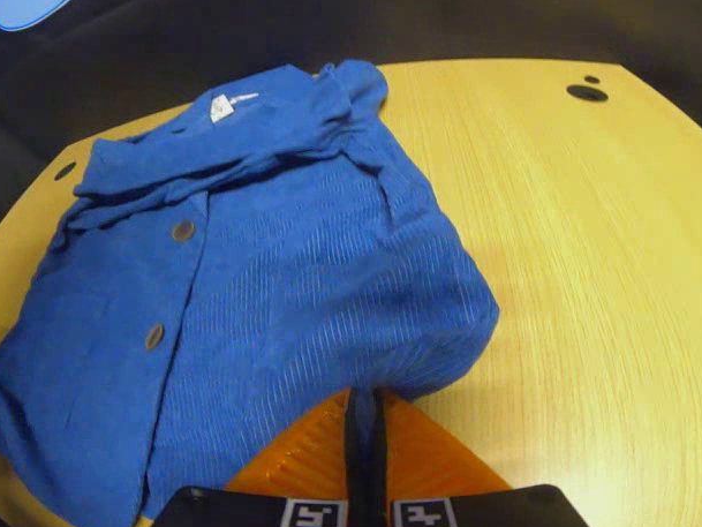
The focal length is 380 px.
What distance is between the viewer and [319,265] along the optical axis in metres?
0.244

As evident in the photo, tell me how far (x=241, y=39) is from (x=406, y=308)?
511 mm

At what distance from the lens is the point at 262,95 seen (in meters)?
0.461

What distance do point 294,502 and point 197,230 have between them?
26.8 cm

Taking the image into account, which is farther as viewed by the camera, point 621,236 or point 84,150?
point 84,150

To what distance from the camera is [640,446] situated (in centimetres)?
12.5

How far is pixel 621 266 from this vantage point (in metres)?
0.197

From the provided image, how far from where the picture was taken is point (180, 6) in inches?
14.41

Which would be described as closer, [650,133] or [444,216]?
[444,216]

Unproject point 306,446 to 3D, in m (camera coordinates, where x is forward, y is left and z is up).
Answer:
(0.108, 0.015, -0.069)

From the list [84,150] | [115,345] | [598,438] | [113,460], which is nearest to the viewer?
[598,438]

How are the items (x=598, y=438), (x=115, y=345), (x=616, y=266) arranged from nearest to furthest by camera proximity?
(x=598, y=438)
(x=616, y=266)
(x=115, y=345)

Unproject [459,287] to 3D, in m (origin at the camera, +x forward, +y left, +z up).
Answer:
(0.197, -0.060, -0.015)

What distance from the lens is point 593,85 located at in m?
0.358

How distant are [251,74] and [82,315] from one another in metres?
0.469

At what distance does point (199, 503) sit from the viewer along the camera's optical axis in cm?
6.5

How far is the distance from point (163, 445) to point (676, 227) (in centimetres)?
40.1

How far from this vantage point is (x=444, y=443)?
107 millimetres

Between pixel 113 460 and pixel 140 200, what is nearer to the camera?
pixel 113 460

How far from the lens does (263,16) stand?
40.1cm

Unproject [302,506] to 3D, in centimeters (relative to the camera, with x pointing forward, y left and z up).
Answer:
(6.9, 1.2, -6.6)

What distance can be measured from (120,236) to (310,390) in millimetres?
269

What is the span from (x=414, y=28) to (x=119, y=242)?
1.595 feet
